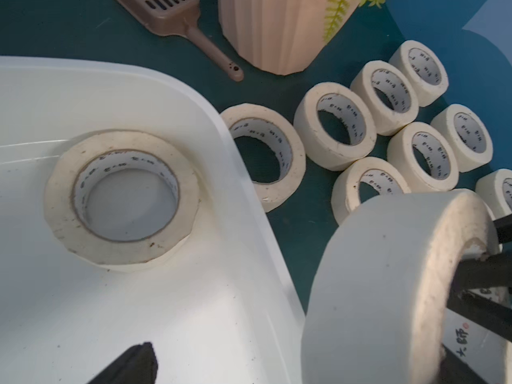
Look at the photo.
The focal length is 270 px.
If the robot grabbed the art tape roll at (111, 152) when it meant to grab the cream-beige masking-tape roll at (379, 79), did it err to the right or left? Left
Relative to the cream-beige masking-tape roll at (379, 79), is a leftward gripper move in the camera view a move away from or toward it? Away from
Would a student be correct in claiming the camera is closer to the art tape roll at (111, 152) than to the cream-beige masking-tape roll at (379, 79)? Yes
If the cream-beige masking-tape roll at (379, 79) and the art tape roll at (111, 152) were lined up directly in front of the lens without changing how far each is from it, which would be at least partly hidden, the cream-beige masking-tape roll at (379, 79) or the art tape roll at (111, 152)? The cream-beige masking-tape roll
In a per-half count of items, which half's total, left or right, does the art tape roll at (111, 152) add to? Left
